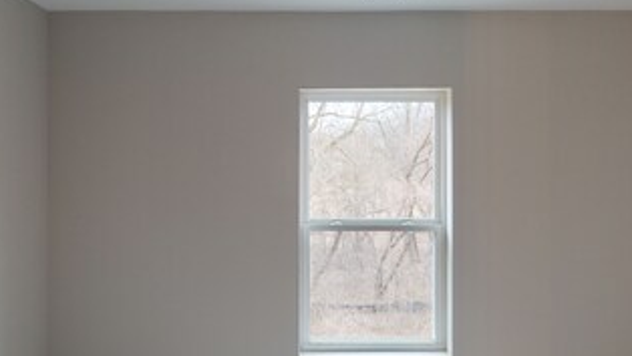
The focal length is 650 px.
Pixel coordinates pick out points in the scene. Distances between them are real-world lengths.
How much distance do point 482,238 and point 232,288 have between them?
1.48m

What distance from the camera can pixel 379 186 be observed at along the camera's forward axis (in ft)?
12.9

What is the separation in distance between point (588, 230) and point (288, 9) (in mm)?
2139

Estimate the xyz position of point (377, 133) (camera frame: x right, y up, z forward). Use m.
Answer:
(0.37, 0.26, 3.91)

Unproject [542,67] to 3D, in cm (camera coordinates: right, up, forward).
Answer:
(130, 63, 382)

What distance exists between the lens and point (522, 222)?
12.4 ft

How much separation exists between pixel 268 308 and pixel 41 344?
4.29 ft

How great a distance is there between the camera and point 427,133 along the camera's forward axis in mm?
3917

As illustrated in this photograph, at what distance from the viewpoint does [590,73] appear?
3814 millimetres

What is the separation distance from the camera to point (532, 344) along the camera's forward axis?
147 inches

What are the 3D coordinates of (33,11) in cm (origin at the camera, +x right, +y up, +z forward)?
(-155, 91, 362)

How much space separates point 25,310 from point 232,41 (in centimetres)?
188

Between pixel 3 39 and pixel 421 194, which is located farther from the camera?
pixel 421 194

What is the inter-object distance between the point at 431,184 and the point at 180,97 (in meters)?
1.56

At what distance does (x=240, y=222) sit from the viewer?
3.75 meters

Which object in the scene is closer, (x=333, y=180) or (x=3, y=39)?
(x=3, y=39)

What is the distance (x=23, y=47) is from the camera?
350 centimetres

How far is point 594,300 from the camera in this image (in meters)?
3.76

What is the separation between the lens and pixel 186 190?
3.75m

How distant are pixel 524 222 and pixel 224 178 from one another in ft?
5.75
